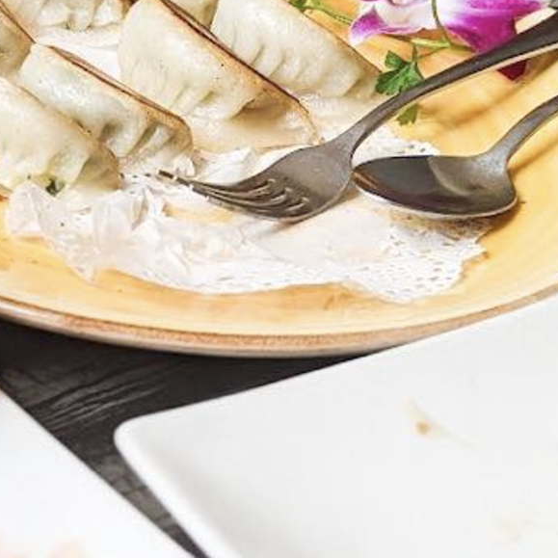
How much distance separates the camera from the metal fork @ [332, 157]? A rough figure will do. Don't use digits.
=> eight hundred twenty millimetres
how far the pan-fried dumpling @ [206, 81] from the white lace paper doily @ [148, 202]
A rough figure will do. Don't use digits.
=> sixty-eight millimetres
